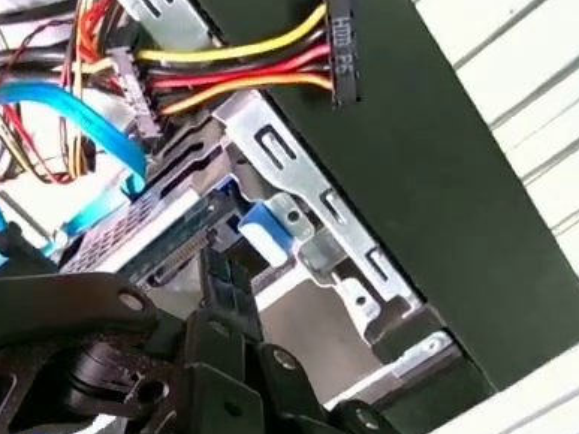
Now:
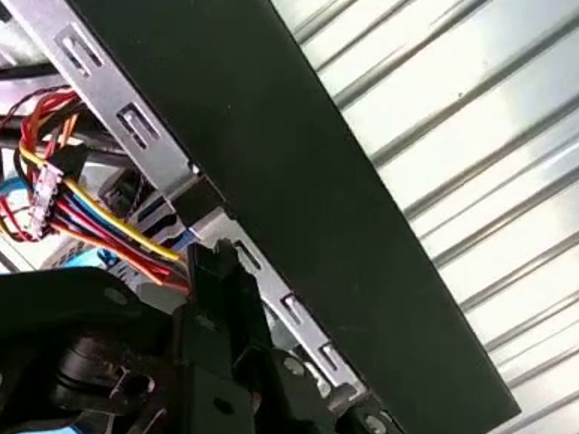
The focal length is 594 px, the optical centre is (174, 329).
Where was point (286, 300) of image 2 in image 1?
[326, 196]
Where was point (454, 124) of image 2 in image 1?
[505, 45]
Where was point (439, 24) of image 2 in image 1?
out of view
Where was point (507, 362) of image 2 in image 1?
hidden
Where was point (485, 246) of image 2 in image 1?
[544, 182]
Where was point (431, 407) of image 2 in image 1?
[498, 322]
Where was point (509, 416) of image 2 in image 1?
out of view
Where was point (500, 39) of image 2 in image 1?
out of view
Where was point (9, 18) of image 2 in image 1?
out of view
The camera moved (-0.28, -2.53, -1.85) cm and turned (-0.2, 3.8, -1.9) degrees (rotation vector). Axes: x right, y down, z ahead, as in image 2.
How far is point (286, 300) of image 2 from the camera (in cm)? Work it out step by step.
Match in image 1: (326, 196)
Lens distortion: small
With the camera's turn undone = (326, 196) rotated by (0.2, -3.8, 1.9) degrees = (289, 200)
Shift in y = 200 − 300 = -100 px
Pixels from centre = 200 − 329 = -129 px
Depth = (focal length × move down − pixels from centre × move ahead) ÷ shift = (594 × (-2.53) − (-129) × (-1.85)) ÷ (-100) = (-1502.82 − 238.65) ÷ (-100) = -1741.47 ÷ (-100) = 17.4 cm
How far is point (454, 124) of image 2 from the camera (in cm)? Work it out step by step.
Match in image 1: (505, 45)
Lens distortion: small
With the camera's turn undone = (505, 45) rotated by (0.2, -3.8, 1.9) degrees = (464, 62)
Shift in y = 62 − 124 = -62 px
Pixels from centre = 62 − 329 = -267 px
Depth = (focal length × move down − pixels from centre × move ahead) ÷ shift = (594 × (-2.53) − (-267) × (-1.85)) ÷ (-62) = (-1502.82 − 493.95) ÷ (-62) = -1996.77 ÷ (-62) = 32.2 cm
